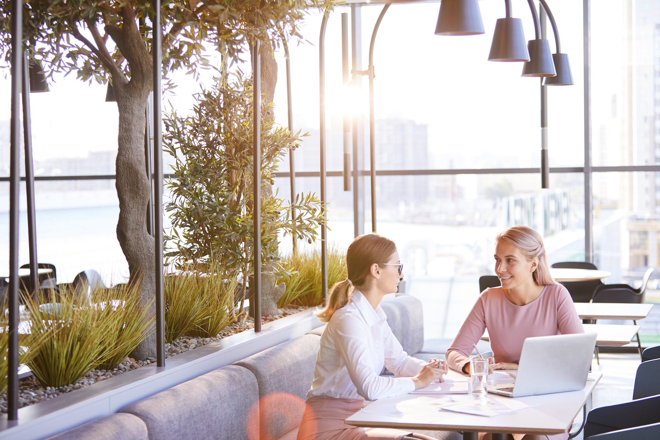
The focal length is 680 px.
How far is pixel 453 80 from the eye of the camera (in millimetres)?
8445

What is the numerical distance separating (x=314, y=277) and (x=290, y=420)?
1981mm

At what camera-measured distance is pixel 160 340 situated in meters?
3.02

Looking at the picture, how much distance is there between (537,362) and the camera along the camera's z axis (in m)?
2.53

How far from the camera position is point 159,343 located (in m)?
3.02

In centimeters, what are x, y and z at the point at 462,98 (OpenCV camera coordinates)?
(164, -150, 844)

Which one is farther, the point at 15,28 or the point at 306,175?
the point at 306,175

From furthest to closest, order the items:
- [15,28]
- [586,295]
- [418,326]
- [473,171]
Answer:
[473,171]
[586,295]
[418,326]
[15,28]

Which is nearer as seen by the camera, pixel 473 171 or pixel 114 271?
pixel 114 271

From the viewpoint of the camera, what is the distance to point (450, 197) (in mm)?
8609

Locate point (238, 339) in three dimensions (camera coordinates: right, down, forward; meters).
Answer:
(-0.50, 0.65, 3.70)

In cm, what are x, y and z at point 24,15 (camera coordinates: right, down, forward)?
(-144, -96, 321)

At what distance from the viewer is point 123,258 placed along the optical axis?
30.0 ft

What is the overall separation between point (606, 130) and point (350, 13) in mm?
3425

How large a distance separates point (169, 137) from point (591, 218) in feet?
17.9

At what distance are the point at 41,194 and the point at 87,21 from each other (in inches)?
301

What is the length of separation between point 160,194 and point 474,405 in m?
1.62

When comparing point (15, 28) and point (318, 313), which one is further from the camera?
point (318, 313)

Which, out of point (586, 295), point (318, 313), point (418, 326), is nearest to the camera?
point (318, 313)

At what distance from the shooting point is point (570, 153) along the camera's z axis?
314 inches

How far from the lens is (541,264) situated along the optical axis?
11.2 feet

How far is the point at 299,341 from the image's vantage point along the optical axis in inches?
152

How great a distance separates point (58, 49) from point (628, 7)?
660cm
